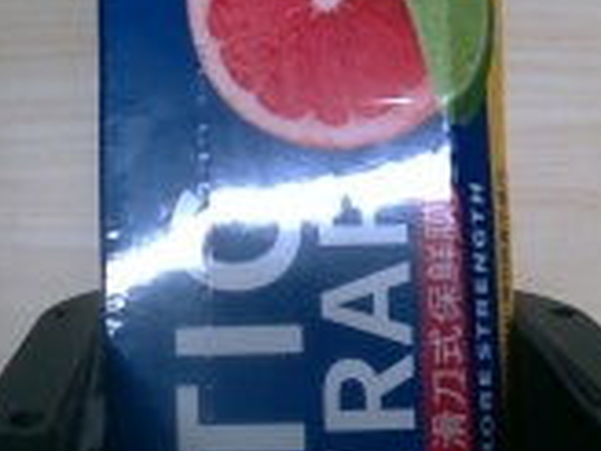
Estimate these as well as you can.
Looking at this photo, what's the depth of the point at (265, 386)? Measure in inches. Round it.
3 inches
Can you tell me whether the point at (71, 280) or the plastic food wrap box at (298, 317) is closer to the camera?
The plastic food wrap box at (298, 317)
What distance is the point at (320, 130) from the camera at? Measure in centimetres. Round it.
9 centimetres
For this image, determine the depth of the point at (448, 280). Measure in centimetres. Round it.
9 centimetres
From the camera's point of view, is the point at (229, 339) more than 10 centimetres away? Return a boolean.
False
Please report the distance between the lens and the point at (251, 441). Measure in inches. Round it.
3 inches
